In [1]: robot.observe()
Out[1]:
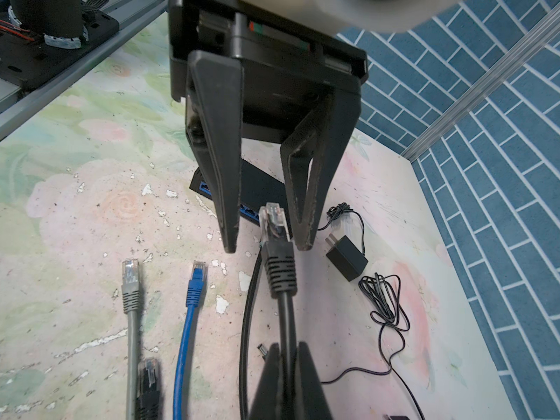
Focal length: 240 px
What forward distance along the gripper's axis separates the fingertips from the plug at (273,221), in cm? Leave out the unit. 3.7
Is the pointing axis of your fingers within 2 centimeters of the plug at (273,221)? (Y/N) N.
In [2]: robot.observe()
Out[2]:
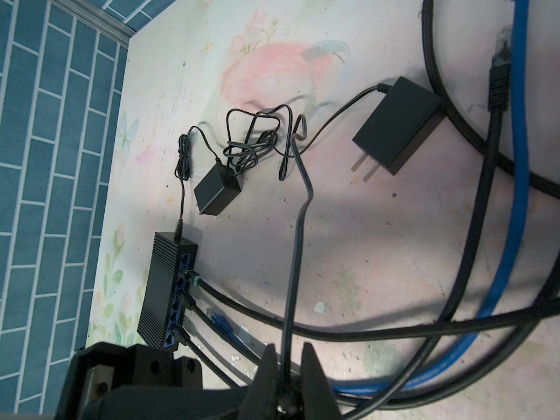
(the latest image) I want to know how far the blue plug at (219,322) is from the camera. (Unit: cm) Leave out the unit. 26.7
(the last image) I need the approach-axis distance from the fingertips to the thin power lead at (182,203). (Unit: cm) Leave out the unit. 23.8
